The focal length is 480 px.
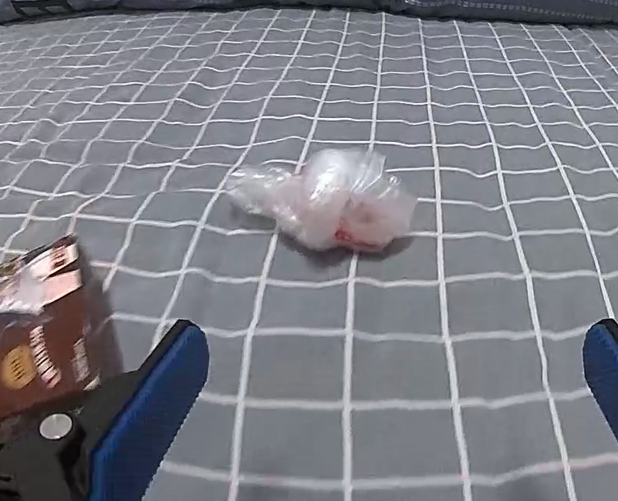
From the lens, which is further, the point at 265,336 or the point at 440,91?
the point at 440,91

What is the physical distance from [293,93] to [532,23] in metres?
0.394

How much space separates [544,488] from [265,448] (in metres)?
0.122

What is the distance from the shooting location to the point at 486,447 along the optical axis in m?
0.188

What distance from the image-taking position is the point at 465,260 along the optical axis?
26.6 cm

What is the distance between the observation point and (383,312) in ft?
0.801

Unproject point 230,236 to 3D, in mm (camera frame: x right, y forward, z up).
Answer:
(-49, 293, 8)

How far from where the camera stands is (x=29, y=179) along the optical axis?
357mm

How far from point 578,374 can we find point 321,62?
0.415 m

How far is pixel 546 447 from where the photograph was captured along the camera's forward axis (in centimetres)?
18.2

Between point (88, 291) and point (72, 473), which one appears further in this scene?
point (88, 291)

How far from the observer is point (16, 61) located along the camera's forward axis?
584 mm

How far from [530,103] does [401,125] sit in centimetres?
14.0

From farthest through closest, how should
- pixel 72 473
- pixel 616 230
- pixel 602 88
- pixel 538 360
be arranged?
1. pixel 602 88
2. pixel 616 230
3. pixel 538 360
4. pixel 72 473

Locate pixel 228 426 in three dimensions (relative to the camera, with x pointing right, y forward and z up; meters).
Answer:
(-0.039, 0.208, -0.080)

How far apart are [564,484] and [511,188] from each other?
21.1 cm

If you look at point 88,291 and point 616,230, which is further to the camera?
point 616,230

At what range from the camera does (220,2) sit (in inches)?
24.74

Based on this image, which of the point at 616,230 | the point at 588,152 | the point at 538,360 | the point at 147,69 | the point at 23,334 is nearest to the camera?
the point at 23,334

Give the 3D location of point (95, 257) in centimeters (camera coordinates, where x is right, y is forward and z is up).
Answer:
(-13.9, 28.9, -0.7)

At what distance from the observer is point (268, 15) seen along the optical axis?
60.4cm

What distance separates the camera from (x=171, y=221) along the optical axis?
306 mm

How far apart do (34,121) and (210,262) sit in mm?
318
